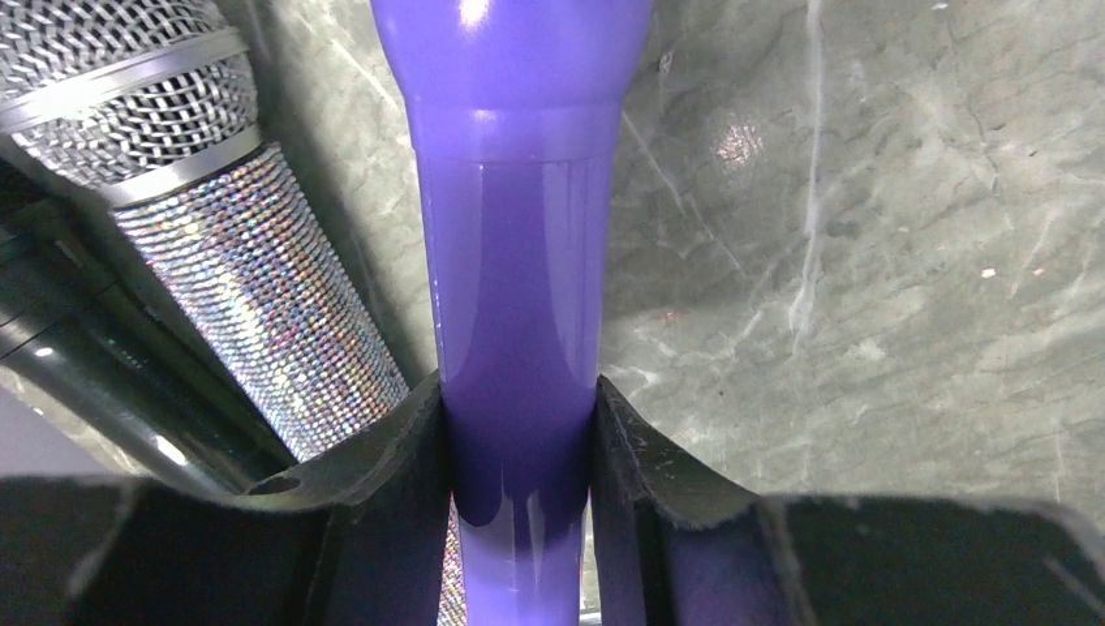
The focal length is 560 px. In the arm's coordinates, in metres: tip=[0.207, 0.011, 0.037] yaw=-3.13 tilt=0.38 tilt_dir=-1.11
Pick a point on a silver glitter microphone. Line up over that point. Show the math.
Silver glitter microphone: at (128, 94)
Where the gripper would land: (528, 382)
Error right in the picture ≈ -0.078 m
Error up in the picture ≈ 0.072 m
Picture right, in the arm's axes = (cos(yaw), sin(yaw)) = (cos(-3.13), sin(-3.13)) = (-1.000, -0.012)
Picture up, in the arm's axes = (-sin(yaw), cos(yaw)) = (0.012, -1.000)
Move = error right * picture right + error up * picture up = -0.078 * (-1.000, -0.012) + 0.072 * (0.012, -1.000) = (0.079, -0.071) m
Goal = tip + move = (0.207, 0.011) + (0.079, -0.071) = (0.286, -0.060) m
Distance to move = sqrt(0.079^2 + (-0.071)^2) = 0.106 m
Lined up already (within 0.02 m)? 0.106 >= 0.02, so no
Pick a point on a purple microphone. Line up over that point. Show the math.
Purple microphone: at (512, 71)
Where the gripper would land: (528, 382)
Error right in the picture ≈ 0.006 m (measured in the arm's xy plane; from this camera angle, the point appears left of the landing spot)
Error up in the picture ≈ 0.081 m
Picture right, in the arm's axes = (cos(yaw), sin(yaw)) = (cos(-3.13), sin(-3.13)) = (-1.000, -0.012)
Picture up, in the arm's axes = (-sin(yaw), cos(yaw)) = (0.012, -1.000)
Move = error right * picture right + error up * picture up = 0.006 * (-1.000, -0.012) + 0.081 * (0.012, -1.000) = (-0.005, -0.081) m
Goal = tip + move = (0.207, 0.011) + (-0.005, -0.081) = (0.202, -0.070) m
Distance to move = sqrt((-0.005)^2 + (-0.081)^2) = 0.081 m
Lined up already (within 0.02 m)? 0.081 >= 0.02, so no
